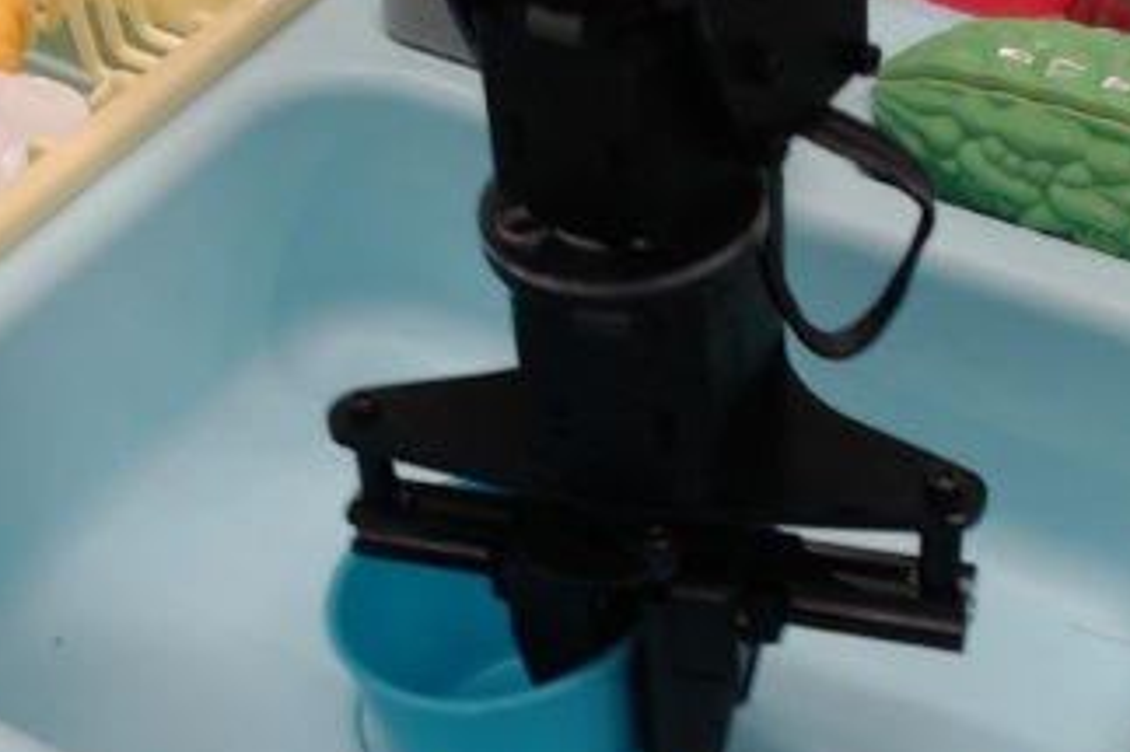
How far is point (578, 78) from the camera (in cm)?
27.1
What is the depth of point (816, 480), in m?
0.315
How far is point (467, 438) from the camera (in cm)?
33.0
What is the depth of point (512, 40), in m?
0.274
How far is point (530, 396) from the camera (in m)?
0.310
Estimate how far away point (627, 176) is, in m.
0.276
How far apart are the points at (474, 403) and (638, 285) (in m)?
0.062
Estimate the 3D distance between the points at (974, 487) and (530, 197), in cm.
7.9
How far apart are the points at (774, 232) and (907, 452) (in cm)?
4.0
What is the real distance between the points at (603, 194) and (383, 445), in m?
0.069
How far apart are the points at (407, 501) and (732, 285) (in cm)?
7.2
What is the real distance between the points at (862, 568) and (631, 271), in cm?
7.1
